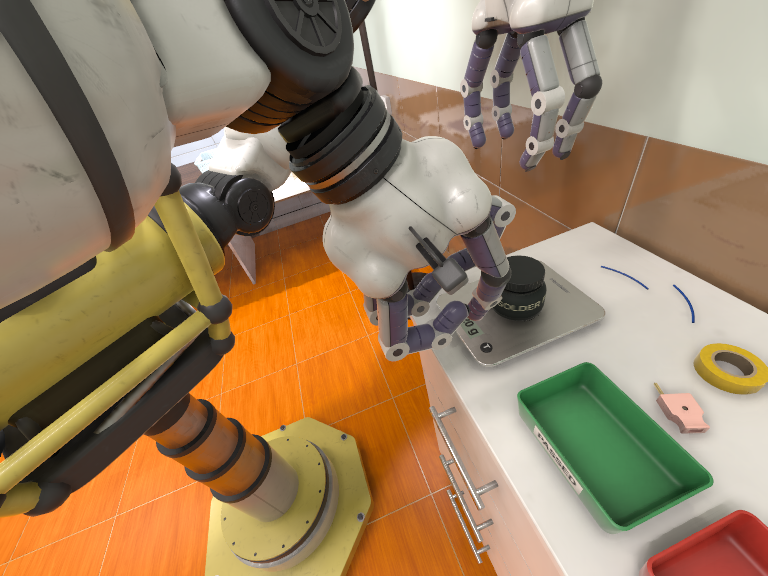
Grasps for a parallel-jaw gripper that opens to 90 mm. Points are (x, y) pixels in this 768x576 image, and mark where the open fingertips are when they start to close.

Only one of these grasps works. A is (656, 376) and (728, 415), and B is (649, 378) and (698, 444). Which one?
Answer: B

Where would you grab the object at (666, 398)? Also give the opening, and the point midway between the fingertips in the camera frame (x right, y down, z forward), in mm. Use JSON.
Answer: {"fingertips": [[651, 409], [703, 407]], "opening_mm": 55, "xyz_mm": [353, 145, 380]}

